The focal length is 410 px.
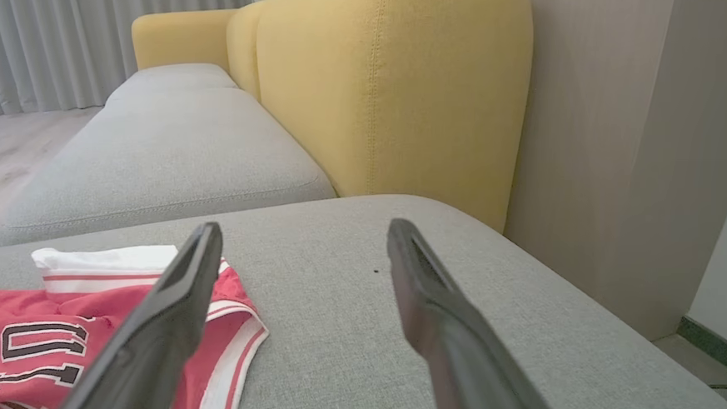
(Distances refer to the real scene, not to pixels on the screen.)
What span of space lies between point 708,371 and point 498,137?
0.560 meters

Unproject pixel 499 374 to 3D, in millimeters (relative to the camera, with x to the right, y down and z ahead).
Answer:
(20, 26, 66)

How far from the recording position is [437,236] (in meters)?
0.456

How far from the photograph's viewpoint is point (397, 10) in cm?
60.4

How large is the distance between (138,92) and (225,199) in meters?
1.072

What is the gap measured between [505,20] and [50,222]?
0.768 metres

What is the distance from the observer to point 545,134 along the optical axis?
724mm

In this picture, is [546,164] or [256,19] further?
[256,19]

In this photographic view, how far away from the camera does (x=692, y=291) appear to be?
803 millimetres

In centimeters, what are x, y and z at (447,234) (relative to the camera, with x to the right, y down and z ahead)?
(8.9, 3.2, 46.3)

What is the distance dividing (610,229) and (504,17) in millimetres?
349

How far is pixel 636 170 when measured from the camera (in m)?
0.580

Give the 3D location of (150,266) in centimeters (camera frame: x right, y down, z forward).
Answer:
(-17.2, 5.1, 31.1)

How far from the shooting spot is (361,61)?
24.90 inches

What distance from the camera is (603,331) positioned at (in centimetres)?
34.2

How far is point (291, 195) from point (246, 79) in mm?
1269

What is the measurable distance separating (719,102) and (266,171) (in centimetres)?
63.7

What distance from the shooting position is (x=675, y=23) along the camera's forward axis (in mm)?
489

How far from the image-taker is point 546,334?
12.90 inches

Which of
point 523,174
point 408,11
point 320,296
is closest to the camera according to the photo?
point 320,296

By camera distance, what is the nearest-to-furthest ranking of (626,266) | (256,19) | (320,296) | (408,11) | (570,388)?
(570,388) → (320,296) → (408,11) → (626,266) → (256,19)

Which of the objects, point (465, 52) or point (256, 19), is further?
point (256, 19)

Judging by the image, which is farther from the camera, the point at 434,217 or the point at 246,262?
the point at 434,217
